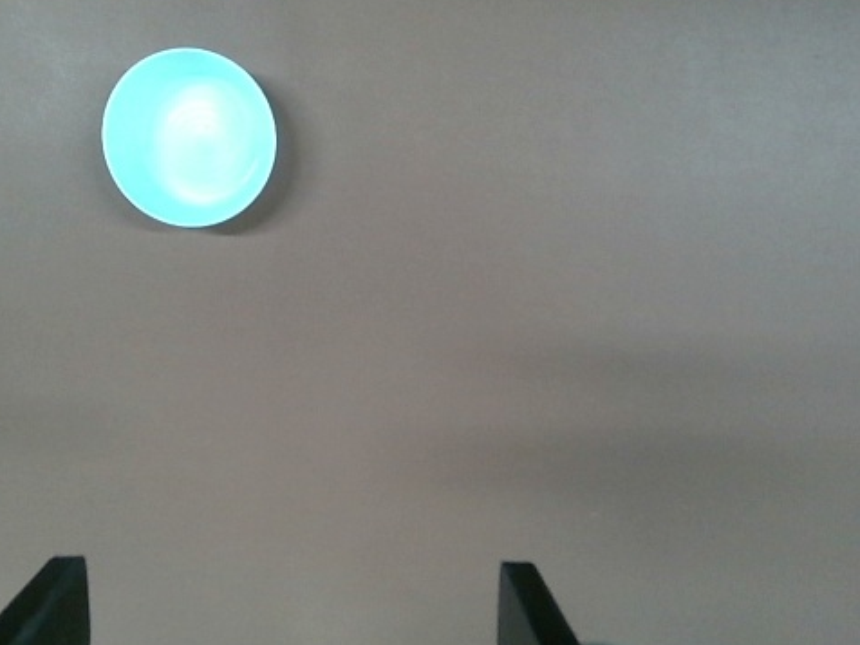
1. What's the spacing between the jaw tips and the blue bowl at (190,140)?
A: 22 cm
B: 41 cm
B
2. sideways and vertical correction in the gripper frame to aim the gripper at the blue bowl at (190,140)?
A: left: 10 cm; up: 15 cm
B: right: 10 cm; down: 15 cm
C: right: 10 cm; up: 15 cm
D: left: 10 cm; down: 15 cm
A
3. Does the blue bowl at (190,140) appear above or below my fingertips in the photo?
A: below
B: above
B
